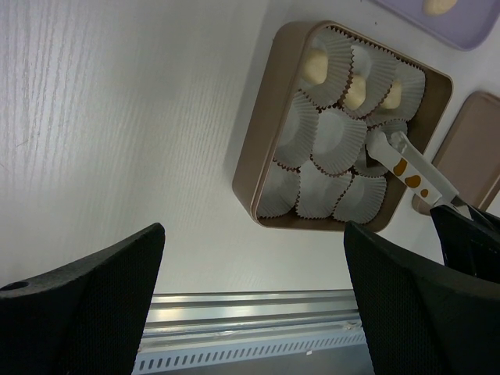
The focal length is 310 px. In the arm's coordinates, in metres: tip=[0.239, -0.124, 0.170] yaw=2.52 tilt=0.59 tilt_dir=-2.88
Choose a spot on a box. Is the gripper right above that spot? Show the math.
Box: pixel (254, 157)
Going straight down, the gripper lands at: (185, 141)
Gap right in the image ≈ 0.057 m
Gap up in the image ≈ -0.014 m
Image right, in the arm's axes = (cos(yaw), sin(yaw)) = (cos(2.52), sin(2.52)) = (-0.813, 0.582)
Image up, in the arm's axes = (-sin(yaw), cos(yaw)) = (-0.582, -0.813)
Move = gap right × image right + gap up × image up = 0.057 × (-0.813, 0.582) + (-0.014) × (-0.582, -0.813) = (-0.038, 0.045) m
Goal = tip + move = (0.239, -0.124) + (-0.038, 0.045) = (0.201, -0.079) m
Length of the move = √((-0.038)² + 0.045²) = 0.059 m
Lined up (within 0.02 m)? 0.059 ≥ 0.02, so no
